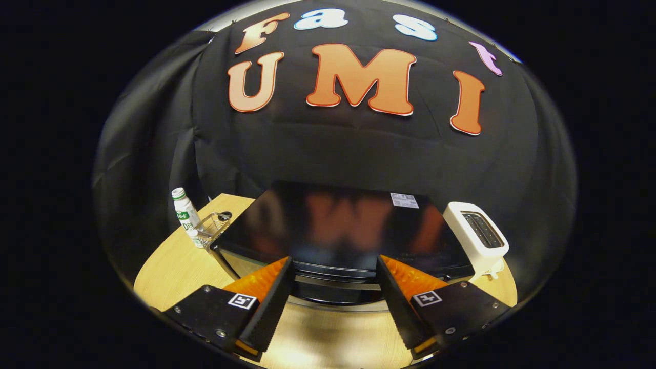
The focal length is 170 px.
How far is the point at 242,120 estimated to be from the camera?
56.6 centimetres

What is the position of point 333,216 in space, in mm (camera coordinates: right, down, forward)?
(1, 37, 219)

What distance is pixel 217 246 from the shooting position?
0.15m

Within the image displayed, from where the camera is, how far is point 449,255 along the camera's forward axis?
149 mm

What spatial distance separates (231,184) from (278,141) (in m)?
0.39

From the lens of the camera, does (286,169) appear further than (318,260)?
Yes

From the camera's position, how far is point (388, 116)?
0.46 meters

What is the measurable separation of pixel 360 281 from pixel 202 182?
1.00m

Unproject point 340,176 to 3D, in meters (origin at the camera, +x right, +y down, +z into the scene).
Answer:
(0.026, -0.063, 0.603)

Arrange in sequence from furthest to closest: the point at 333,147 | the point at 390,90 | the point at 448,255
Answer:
the point at 333,147, the point at 390,90, the point at 448,255

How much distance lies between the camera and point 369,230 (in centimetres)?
19.4

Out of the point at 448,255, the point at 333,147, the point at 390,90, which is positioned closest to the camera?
the point at 448,255

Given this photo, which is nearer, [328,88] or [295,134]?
[328,88]

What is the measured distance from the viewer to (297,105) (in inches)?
19.76

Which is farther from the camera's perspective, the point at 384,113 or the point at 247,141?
the point at 247,141

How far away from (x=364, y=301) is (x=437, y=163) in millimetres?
542

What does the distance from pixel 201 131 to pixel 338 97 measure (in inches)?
28.70

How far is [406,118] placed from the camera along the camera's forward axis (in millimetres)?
452

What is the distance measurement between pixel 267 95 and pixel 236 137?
256mm

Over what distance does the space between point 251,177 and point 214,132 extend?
333 millimetres

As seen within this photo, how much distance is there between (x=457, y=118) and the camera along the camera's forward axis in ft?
1.30

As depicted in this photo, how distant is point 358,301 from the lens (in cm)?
15.8

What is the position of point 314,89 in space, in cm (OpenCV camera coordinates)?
(-5.9, -38.9, 46.0)
